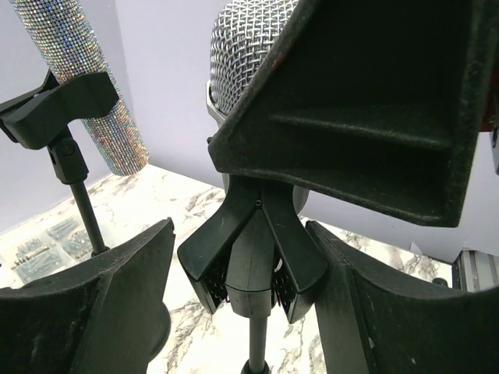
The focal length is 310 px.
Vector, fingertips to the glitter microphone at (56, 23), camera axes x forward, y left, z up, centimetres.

(5.5, 12.5, 13.2)

